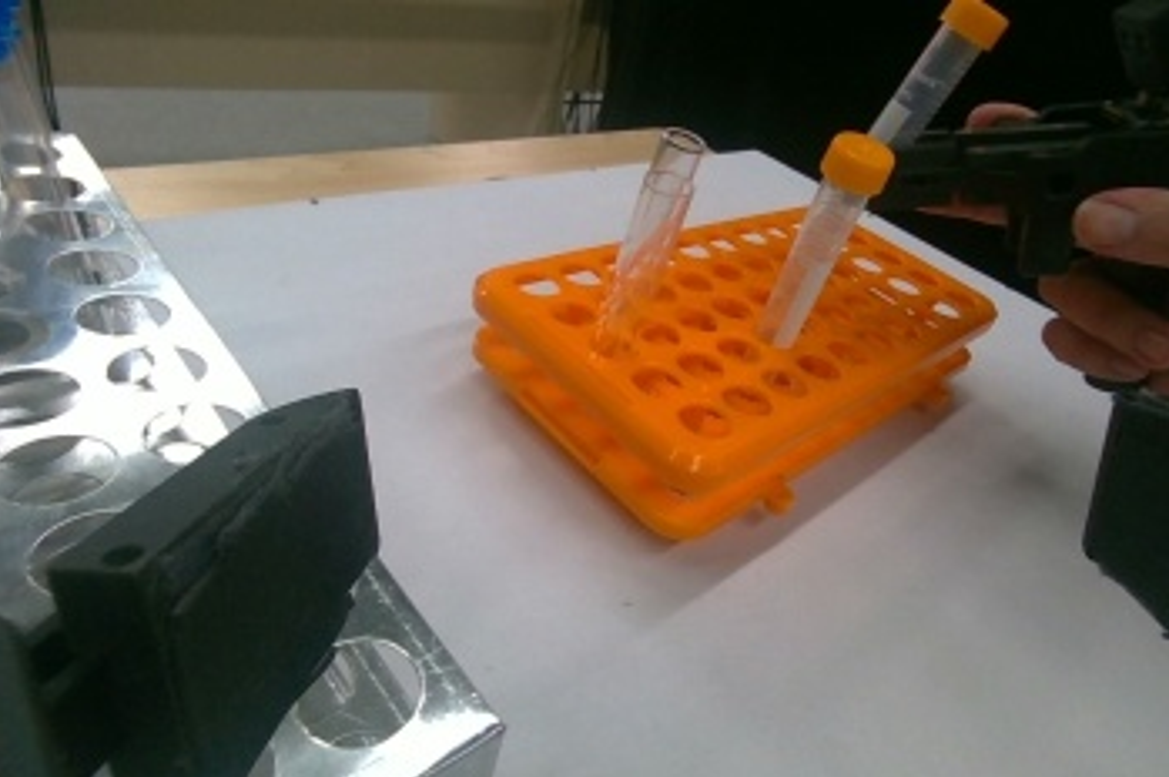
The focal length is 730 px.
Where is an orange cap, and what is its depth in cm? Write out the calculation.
Position in the image: (859, 162)
Opposite edges: (828, 147), (884, 176)
Size in the image = sqrt((884 - 828)**2 + (176 - 147)**2) = 63 px
True size ~ 2.0 cm
Distance = focal length * true size / size in the image = 730 * 2.0 / 63 = 23.2 cm
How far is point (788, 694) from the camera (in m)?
0.219
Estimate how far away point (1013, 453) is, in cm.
35.8
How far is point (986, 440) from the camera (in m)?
0.361
